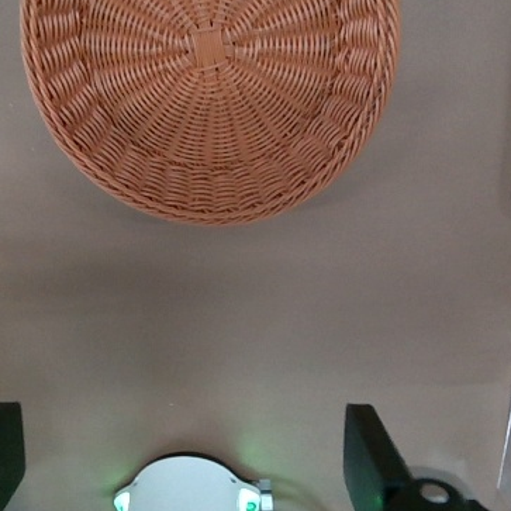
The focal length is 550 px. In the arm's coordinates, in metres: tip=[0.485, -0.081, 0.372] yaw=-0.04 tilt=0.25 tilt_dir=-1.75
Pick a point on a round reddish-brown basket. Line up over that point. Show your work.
Round reddish-brown basket: at (211, 33)
Where the gripper would land: (226, 134)
Error right in the picture ≈ -0.012 m
Error up in the picture ≈ 0.087 m
Picture right, in the arm's axes = (cos(yaw), sin(yaw)) = (cos(-0.04), sin(-0.04)) = (0.999, -0.040)
Picture up, in the arm's axes = (-sin(yaw), cos(yaw)) = (0.040, 0.999)
Move = error right × picture right + error up × picture up = -0.012 × (0.999, -0.040) + 0.087 × (0.040, 0.999) = (-0.009, 0.087) m
New position = tip + move = (0.485, -0.081) + (-0.009, 0.087) = (0.476, 0.006) m
Distance to move = √((-0.009)² + 0.087²) = 0.087 m
Lined up before moving (within 0.02 m)? 0.087 ≥ 0.02, so no
